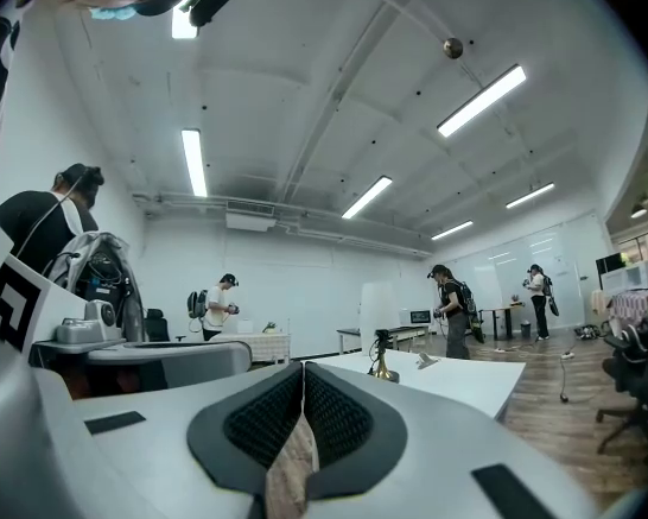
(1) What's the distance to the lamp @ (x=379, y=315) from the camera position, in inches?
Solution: The camera is 23.0 in from the lamp @ (x=379, y=315).
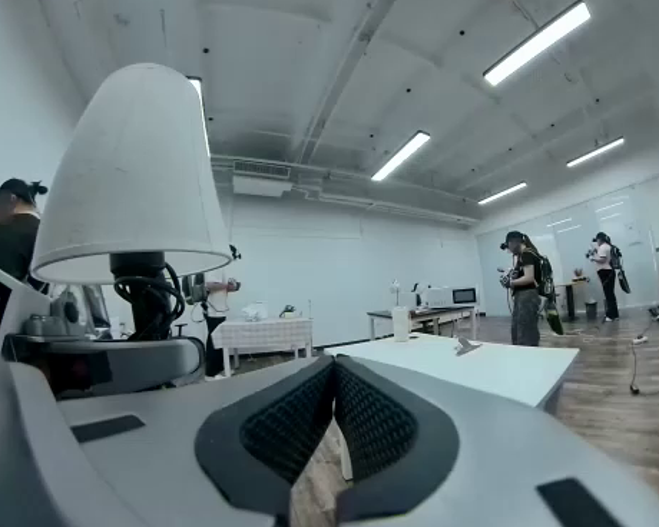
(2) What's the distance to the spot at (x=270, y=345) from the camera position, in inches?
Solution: The camera is 85.4 in from the spot at (x=270, y=345).
